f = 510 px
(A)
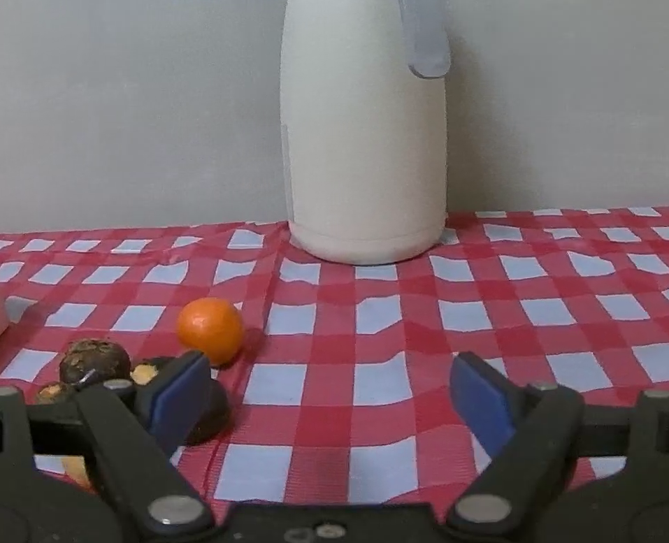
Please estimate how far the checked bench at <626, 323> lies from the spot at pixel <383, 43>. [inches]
A straight line from the checked bench at <626, 323> to the spot at pixel <383, 43> would be 9.5 in long.
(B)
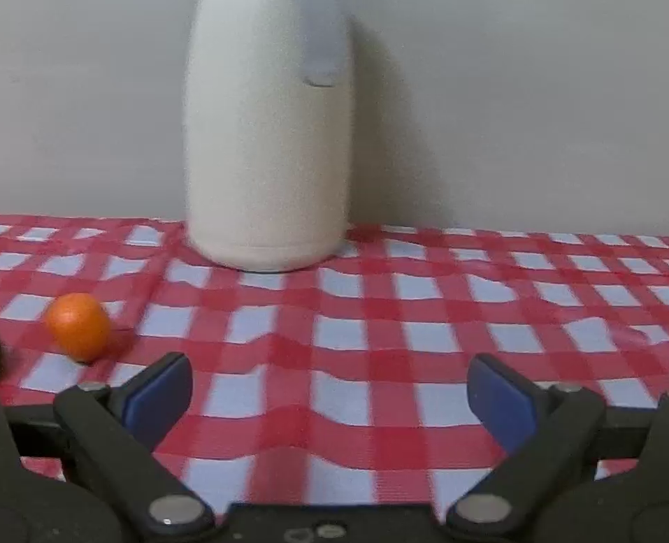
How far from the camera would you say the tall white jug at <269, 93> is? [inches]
Measured from the camera, the tall white jug at <269, 93> is 12.9 in away.
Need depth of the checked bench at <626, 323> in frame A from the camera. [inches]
The checked bench at <626, 323> in frame A appears at a camera distance of 11.6 in.
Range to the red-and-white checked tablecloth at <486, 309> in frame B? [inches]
From where the picture was taken, the red-and-white checked tablecloth at <486, 309> in frame B is about 13.8 in away.
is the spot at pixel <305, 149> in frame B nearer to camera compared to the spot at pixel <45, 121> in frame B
yes
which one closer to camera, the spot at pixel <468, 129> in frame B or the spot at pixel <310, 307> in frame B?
When the spot at pixel <468, 129> in frame B and the spot at pixel <310, 307> in frame B are compared by distance to the camera, the closer is the spot at pixel <310, 307> in frame B.
